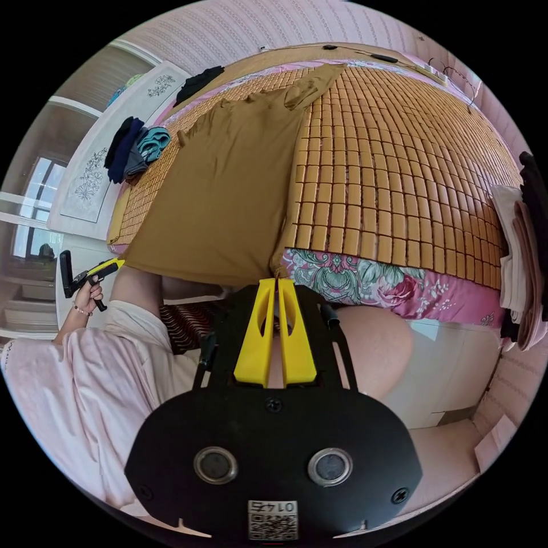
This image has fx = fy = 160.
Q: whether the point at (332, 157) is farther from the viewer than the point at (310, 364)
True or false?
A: True.
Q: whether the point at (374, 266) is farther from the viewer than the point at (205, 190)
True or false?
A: False.
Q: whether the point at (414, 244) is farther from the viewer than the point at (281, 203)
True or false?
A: False.
